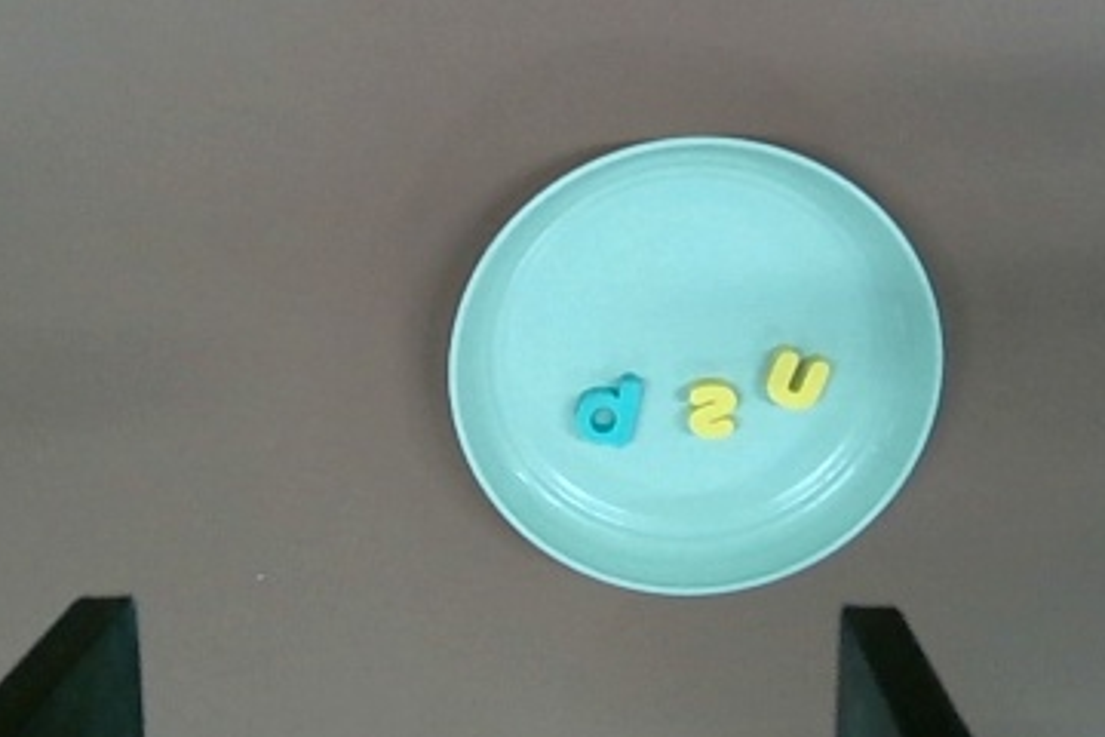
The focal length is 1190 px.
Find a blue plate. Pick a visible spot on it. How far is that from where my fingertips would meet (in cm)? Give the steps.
Where the fingertips would meet: at (500, 631), depth ≈ 16.4 cm
Blue plate: at (689, 268), depth ≈ 48.5 cm
Ahead = object depth - fingertip depth = 48.5 - 16.4 = 32.1 cm
Right of the fingertips ≈ 5.6 cm
Down from the fingertips ≈ -3.1 cm
Straight-line distance = √(ahead² + right² + down²) = √(32.1² + 5.6² + (-3.1)²) = 32.7 cm
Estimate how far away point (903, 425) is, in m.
0.49
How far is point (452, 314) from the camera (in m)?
0.49
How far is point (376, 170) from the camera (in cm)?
47.8
